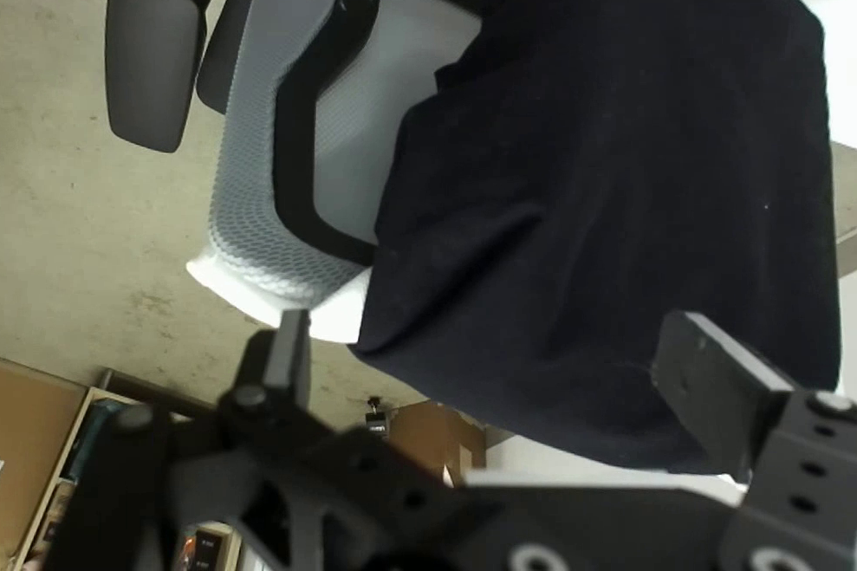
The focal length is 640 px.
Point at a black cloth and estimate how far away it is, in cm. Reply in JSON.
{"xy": [613, 191], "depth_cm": 21.8}
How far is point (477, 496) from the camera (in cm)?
8.4
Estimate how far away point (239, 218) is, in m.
0.284
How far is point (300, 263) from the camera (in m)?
0.262
